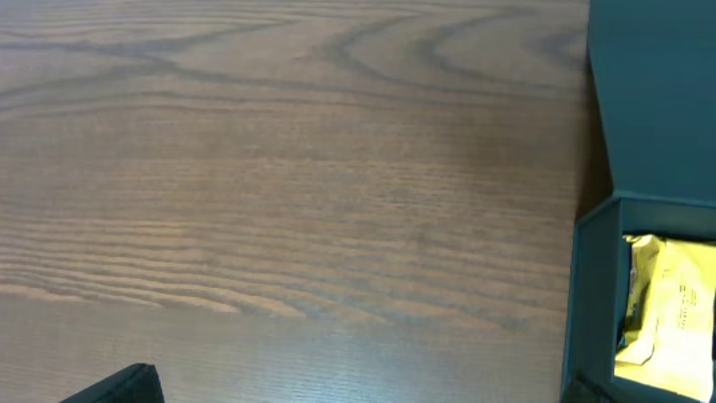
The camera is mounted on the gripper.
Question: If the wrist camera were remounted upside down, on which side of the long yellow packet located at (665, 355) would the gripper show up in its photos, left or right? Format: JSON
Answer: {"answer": "right"}

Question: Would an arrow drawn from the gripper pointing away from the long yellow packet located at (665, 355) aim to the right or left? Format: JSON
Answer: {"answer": "left"}

